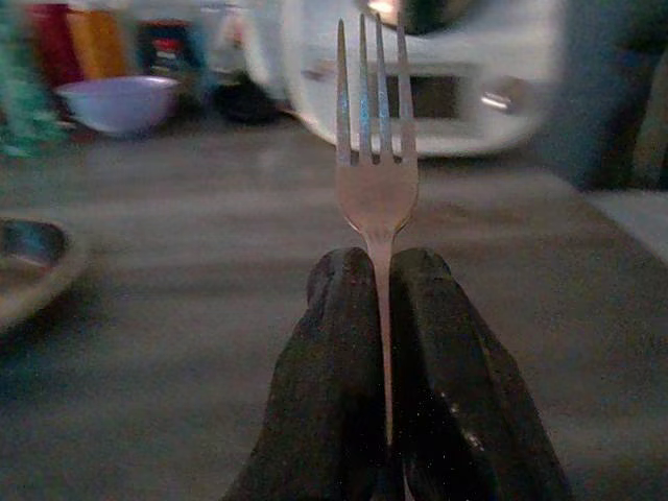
### Where along the depth axis is point [603, 242], counting from the camera (inches)? Round it.
10 inches

### Where along the depth axis is point [638, 319], counting from the camera (inches)? Round it.
8 inches

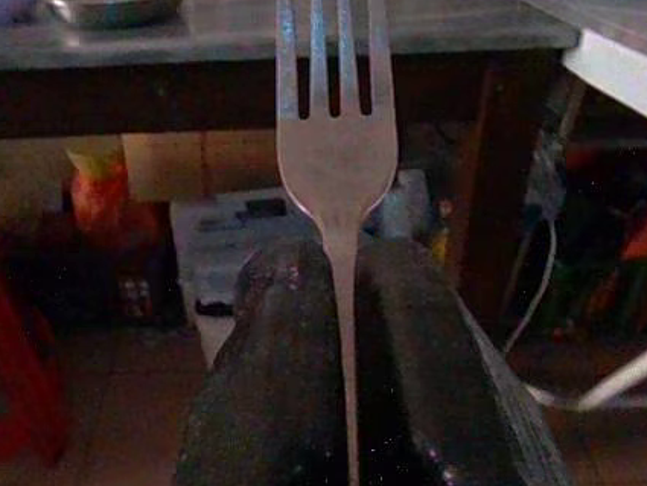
### Where along the depth axis is point [184, 92], counting from the camera (inches)? Round it.
22 inches

### Where along the depth axis is point [212, 320], counting from the camera (inches)? Round it.
40 inches

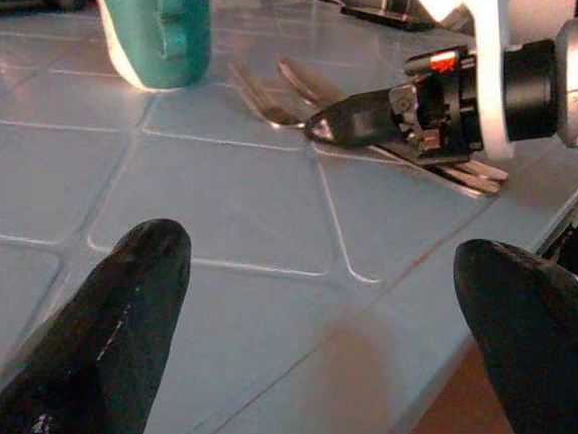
### Where along the depth axis is point [214, 182], counting from the camera (inches)? Round it.
8 inches

### Where along the depth axis is point [458, 144], counting from the camera (inches)? Round it.
8 inches

